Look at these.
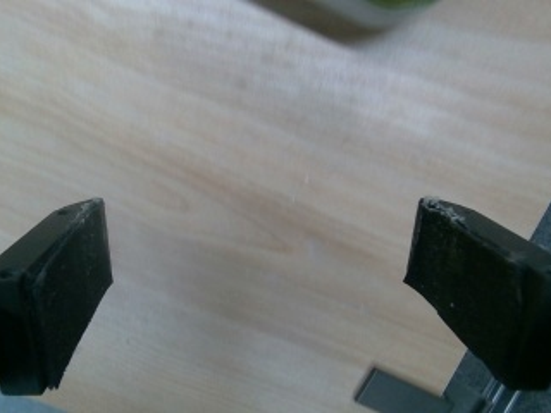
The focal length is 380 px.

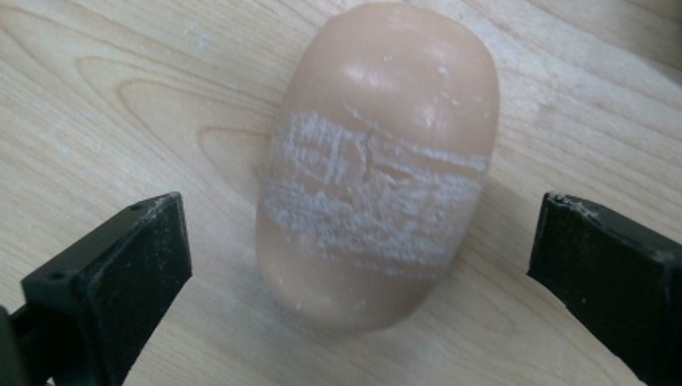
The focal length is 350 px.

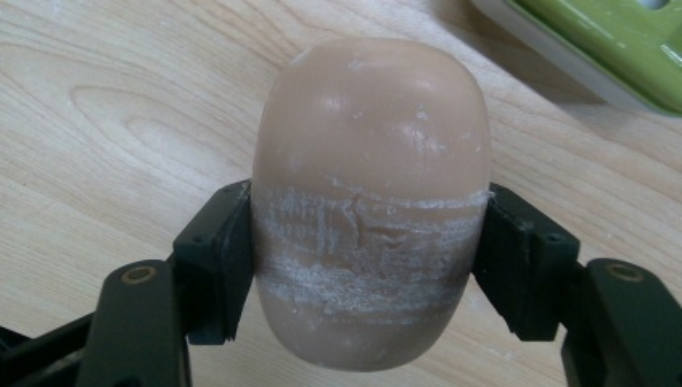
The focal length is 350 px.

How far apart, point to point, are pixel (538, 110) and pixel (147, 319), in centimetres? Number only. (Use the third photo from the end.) 19.6
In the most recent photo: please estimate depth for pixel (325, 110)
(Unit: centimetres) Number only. 6.9
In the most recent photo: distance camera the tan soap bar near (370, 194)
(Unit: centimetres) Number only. 7.1
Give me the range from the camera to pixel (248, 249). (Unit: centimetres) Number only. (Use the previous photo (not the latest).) 12.2
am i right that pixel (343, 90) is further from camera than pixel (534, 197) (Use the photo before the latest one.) Nope.
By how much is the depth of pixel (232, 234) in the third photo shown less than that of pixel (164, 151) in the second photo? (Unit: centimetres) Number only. 4.4
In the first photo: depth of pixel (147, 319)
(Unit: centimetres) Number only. 17.5
